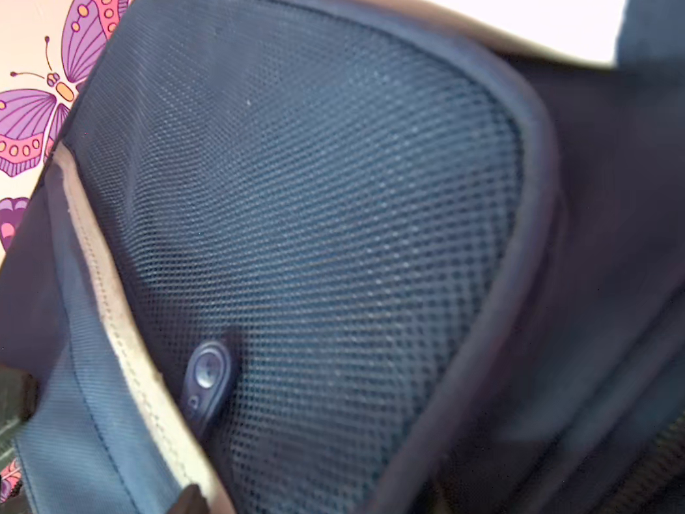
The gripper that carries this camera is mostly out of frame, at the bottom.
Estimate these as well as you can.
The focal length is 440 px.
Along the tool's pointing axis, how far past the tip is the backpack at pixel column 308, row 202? roughly 3.2 cm
